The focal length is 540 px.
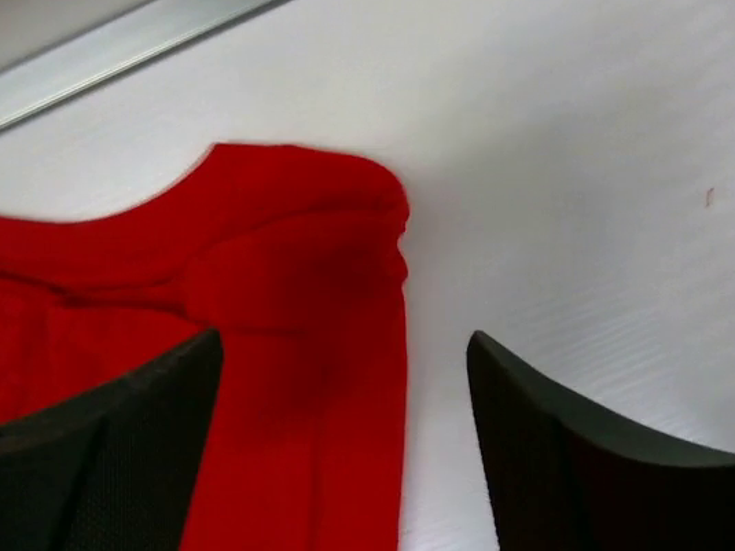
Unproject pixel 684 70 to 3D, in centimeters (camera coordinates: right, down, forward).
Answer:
(12.6, -8.1, 21.2)

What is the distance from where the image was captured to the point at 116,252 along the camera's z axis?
220 mm

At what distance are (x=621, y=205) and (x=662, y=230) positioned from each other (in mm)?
19

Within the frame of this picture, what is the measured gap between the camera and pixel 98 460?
82 mm

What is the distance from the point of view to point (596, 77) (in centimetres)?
21.3

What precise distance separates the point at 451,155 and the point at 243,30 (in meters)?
0.10

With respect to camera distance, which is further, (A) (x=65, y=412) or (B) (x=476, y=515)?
(B) (x=476, y=515)

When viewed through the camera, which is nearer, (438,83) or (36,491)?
(36,491)

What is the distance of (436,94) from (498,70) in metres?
0.03

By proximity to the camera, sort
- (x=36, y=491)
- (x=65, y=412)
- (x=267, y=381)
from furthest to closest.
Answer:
(x=267, y=381)
(x=65, y=412)
(x=36, y=491)

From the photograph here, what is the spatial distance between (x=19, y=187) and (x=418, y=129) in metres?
0.17

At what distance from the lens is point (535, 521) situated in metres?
0.09

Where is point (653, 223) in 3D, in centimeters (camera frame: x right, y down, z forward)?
(11.5, -2.1, 21.6)

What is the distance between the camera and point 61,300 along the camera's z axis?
22.0 centimetres

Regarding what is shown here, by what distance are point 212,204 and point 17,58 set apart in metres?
0.11

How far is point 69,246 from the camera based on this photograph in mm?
221

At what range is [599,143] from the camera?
0.21 m

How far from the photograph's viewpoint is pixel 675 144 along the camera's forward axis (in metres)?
0.21

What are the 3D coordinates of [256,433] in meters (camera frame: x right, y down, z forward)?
(-0.044, 0.063, 0.214)

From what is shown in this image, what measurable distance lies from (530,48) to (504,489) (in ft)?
0.57

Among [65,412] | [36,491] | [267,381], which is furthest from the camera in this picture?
[267,381]

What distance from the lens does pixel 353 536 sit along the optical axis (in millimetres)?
218

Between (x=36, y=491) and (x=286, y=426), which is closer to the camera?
(x=36, y=491)
